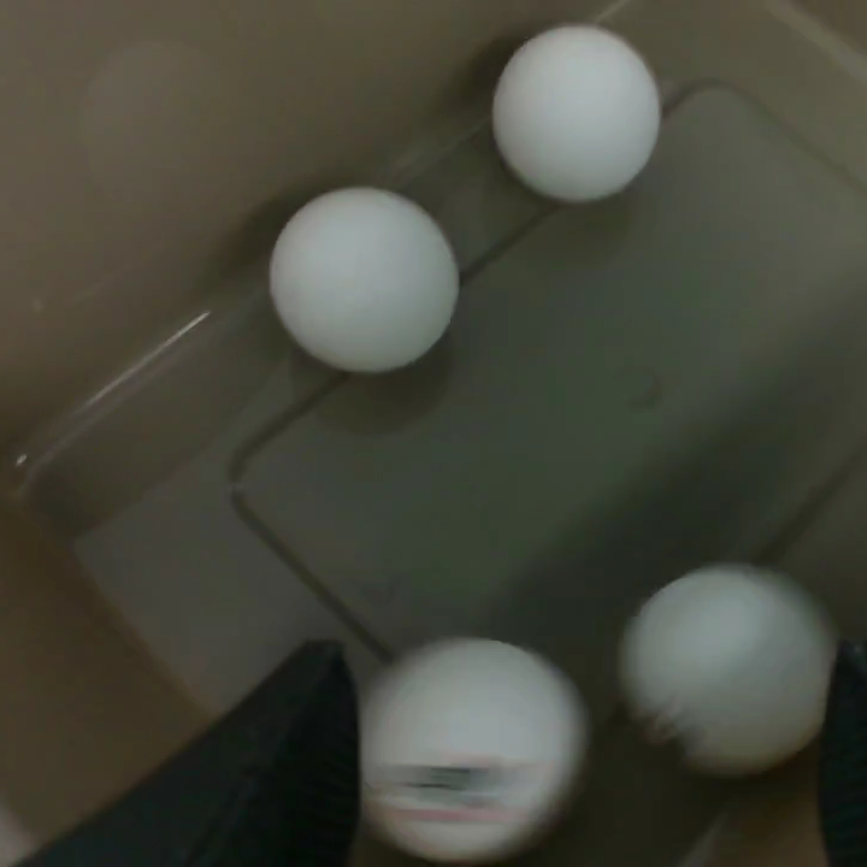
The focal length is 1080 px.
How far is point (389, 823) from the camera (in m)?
0.190
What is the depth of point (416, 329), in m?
0.238
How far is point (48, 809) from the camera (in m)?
0.141
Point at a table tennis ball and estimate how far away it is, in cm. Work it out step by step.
Pixel: (365, 269)
Opposite edges: (279, 237), (448, 322)
Size in the image = √((448 - 279)² + (322 - 237)²) = 189 px
Real size ≈ 4.0 cm
Depth = focal length · real size / size in the image = 1080 · 4.0 / 189 = 22.9 cm
